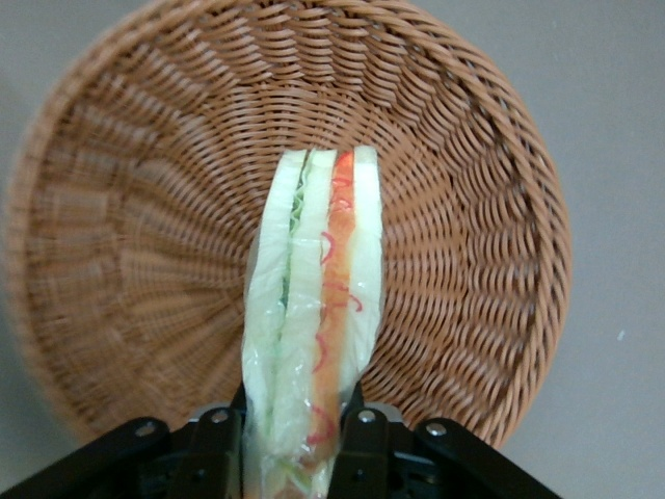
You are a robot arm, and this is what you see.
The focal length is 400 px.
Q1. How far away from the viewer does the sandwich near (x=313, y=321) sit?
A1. Around 13.8 centimeters.

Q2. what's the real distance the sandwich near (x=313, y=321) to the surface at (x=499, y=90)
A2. Around 13.9 centimeters.

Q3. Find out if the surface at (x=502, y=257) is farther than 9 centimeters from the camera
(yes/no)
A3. Yes.

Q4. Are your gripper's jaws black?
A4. Yes, they're black

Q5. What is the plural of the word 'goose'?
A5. The plural of 'goose' is 'geese'.

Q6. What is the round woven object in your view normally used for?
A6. Holding or carrying things

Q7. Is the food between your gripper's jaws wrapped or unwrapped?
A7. Wrapped in clear plastic

